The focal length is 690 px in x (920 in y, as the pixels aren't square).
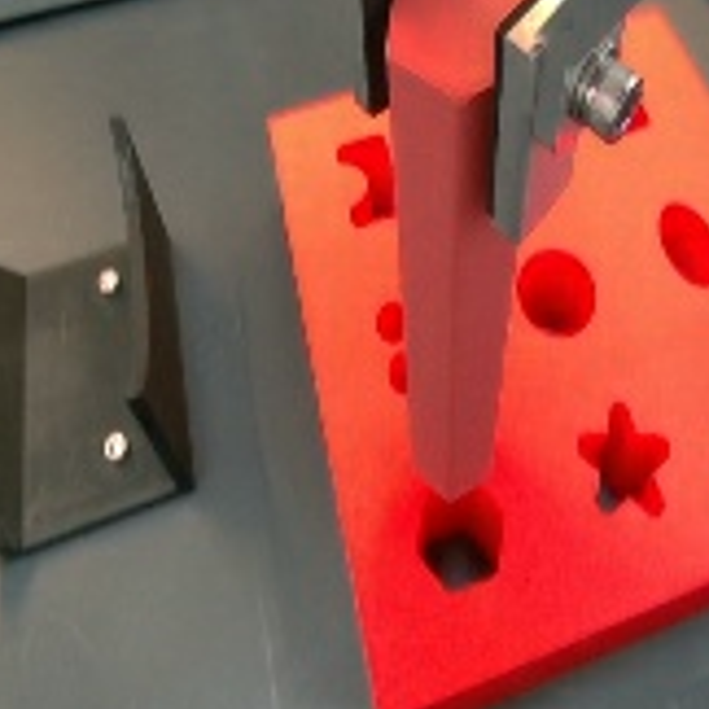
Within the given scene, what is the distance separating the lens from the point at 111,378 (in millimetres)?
359

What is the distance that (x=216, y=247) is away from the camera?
1.289 ft

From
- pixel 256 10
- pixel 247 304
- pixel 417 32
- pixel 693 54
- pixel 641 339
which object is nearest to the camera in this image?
pixel 417 32

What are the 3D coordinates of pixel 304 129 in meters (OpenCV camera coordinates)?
(-0.026, -0.088, 0.354)

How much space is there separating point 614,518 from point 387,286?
123mm

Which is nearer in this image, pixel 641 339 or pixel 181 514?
pixel 641 339

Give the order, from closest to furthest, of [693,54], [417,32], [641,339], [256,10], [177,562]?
[417,32] → [641,339] → [177,562] → [693,54] → [256,10]

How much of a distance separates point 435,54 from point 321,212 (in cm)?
20.8

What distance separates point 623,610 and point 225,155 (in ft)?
0.963

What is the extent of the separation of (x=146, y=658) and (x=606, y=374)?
0.218 m

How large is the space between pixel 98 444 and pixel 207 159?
146mm

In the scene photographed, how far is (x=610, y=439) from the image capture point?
0.299 meters

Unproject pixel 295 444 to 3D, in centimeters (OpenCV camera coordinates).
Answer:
(-2.8, 3.2, 34.3)

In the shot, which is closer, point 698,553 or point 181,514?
point 698,553

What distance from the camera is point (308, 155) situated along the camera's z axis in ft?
1.138

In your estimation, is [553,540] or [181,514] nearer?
[553,540]

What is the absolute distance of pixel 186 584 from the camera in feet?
1.058

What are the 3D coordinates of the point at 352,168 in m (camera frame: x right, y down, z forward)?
(-0.001, -0.070, 0.341)

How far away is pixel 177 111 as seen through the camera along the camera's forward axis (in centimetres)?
43.6

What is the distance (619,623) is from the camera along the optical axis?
0.251m

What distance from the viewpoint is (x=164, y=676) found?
309mm

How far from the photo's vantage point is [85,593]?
1.069 ft

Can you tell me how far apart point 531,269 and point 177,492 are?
185mm
